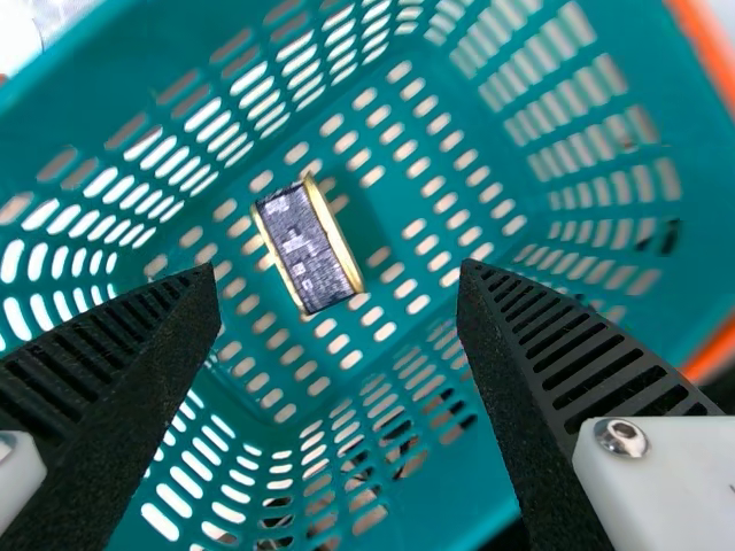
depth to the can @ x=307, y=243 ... 321 millimeters
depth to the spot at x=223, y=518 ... 280 millimeters
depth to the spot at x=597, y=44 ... 247 millimeters
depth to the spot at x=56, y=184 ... 220 millimeters
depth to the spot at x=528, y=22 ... 273 millimeters
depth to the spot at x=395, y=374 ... 350 millimeters
